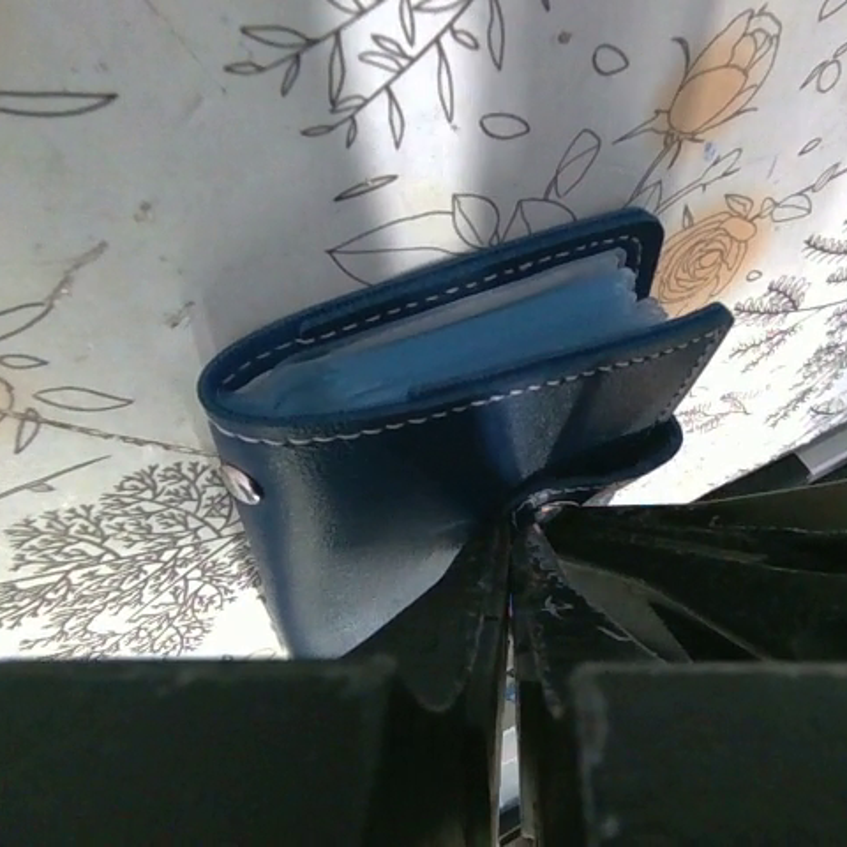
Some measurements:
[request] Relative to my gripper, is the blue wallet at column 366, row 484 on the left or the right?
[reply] left
